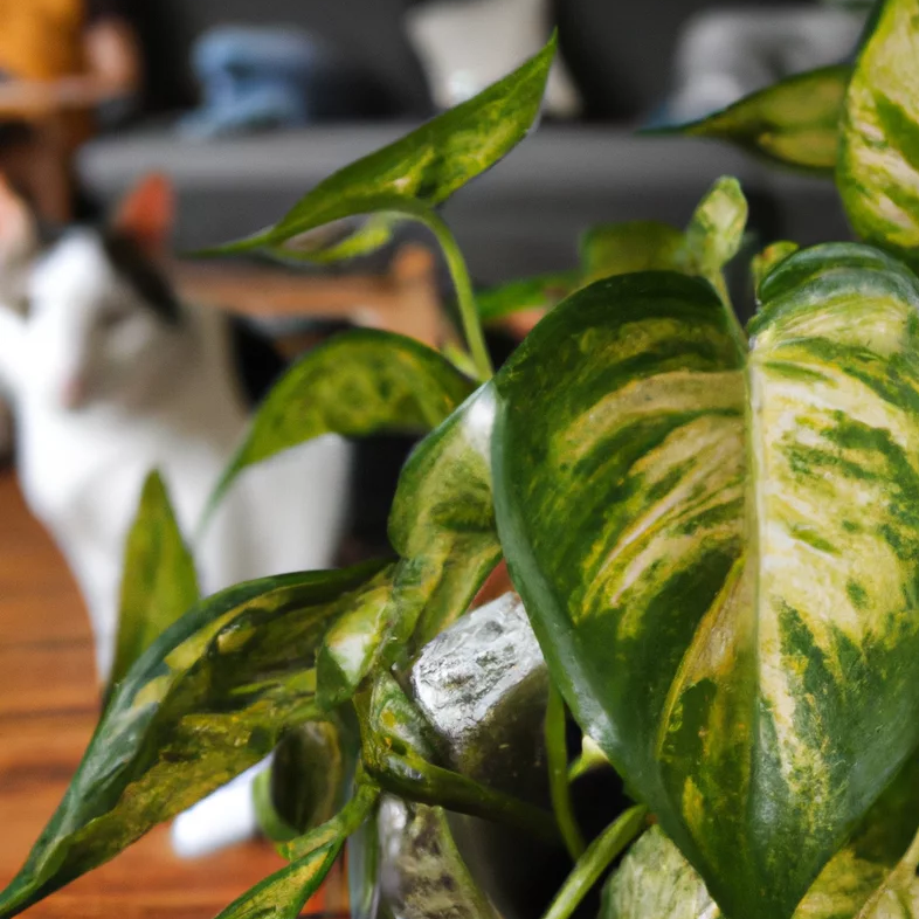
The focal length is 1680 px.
<question>What's the biggest dimension of the blue object on sofa at (264, 81) (metres)?</question>
<answer>around 0.35 meters</answer>
<question>What is the maximum extent of the sofa cushion at (481, 214) (metres)?</question>
<answer>around 1.59 meters</answer>
<question>How far is it from the sofa cushion at (481, 214) over to the white throw pillow at (491, 41) (metres)?</question>
<answer>around 0.76 meters</answer>
